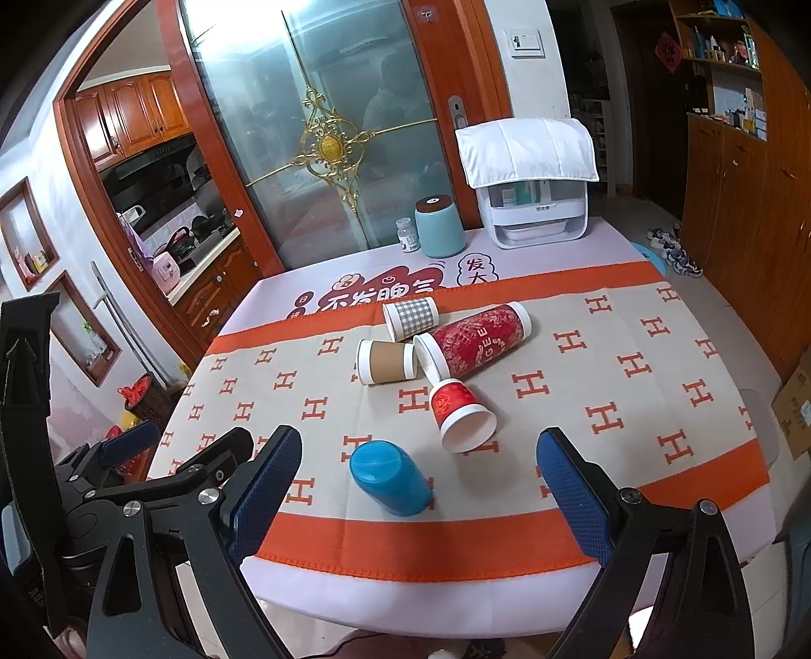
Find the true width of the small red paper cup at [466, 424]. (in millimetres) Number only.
63
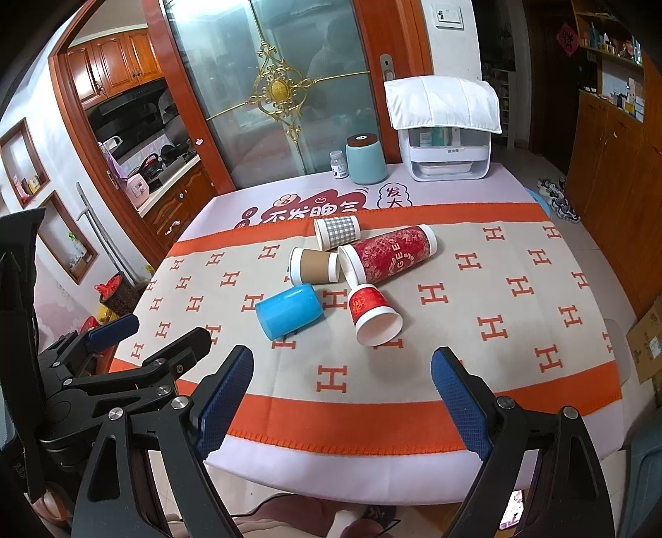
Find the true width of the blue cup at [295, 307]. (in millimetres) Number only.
68
